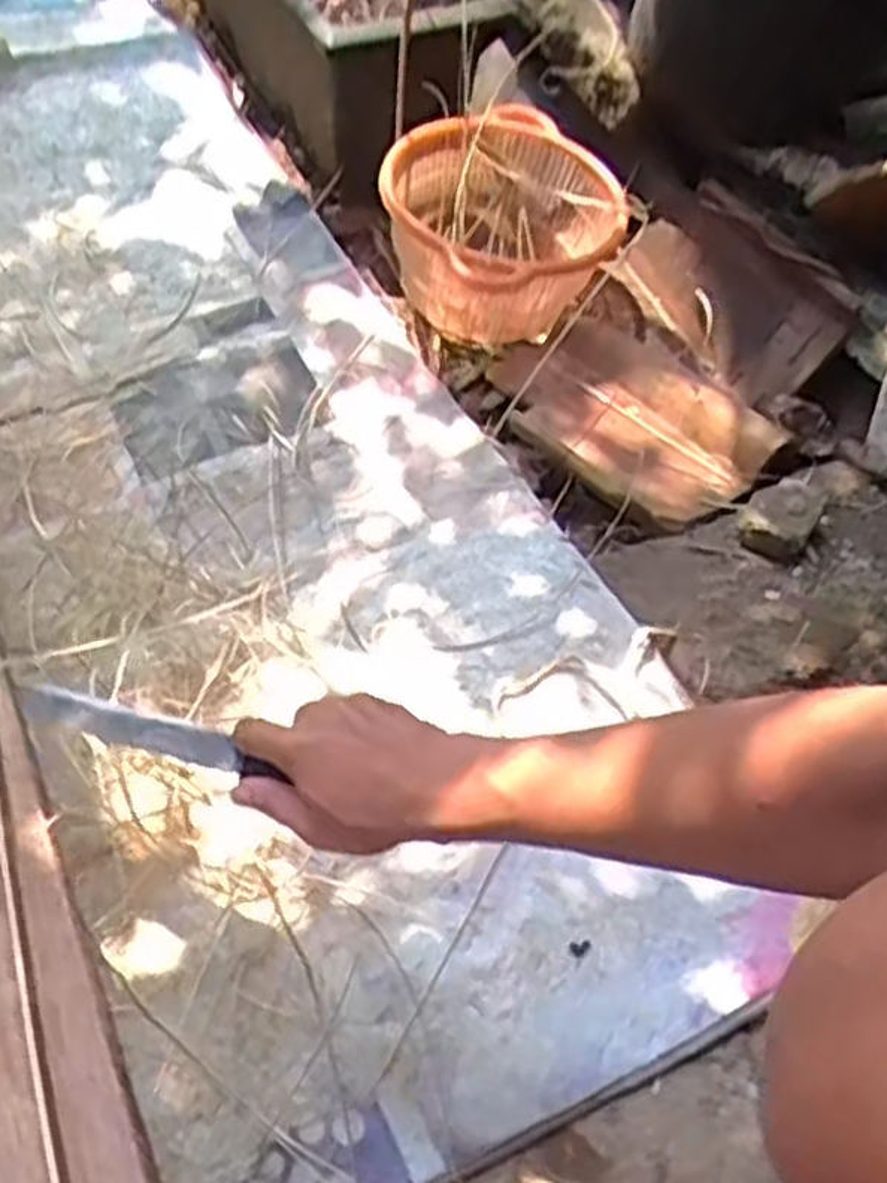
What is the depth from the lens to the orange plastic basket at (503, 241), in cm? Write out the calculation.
Edge pixels: (384, 210), (629, 211)
True size across the line of sight ≈ 26.3 cm
Size in the image = sqrt((629 - 384)^2 + (211 - 210)^2) = 245 px
Focal length ≈ 1100 px
Depth = focal length * true size / size in the image = 1100 * 26.3 / 245 = 118.1 cm
